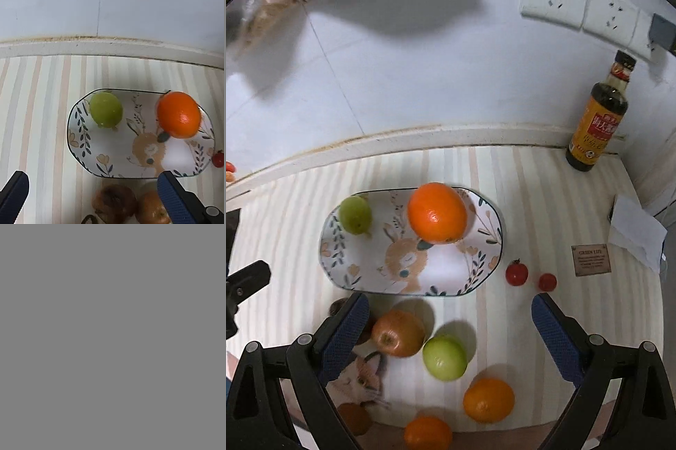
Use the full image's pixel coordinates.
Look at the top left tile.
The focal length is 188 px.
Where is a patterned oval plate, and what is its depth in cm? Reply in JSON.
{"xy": [115, 158], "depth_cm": 30.5}
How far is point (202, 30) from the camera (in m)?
0.315
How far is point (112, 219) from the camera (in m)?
0.232
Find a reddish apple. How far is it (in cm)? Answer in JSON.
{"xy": [152, 209], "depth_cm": 23.0}
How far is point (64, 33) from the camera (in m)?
0.351
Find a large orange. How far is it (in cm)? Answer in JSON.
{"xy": [179, 115], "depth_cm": 27.1}
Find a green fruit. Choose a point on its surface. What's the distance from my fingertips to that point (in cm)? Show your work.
Where the fingertips would meet: at (91, 169), depth ≈ 13.1 cm
Green fruit: at (106, 109), depth ≈ 28.7 cm
Forward = object depth - fingertip depth = 28.7 - 13.1 = 15.6 cm
Right of the fingertips ≈ 2.2 cm
Down from the fingertips ≈ -5.2 cm
Straight-line distance = √(forward² + right² + down²) = √(15.6² + 2.2² + (-5.2)²) = 16.6 cm
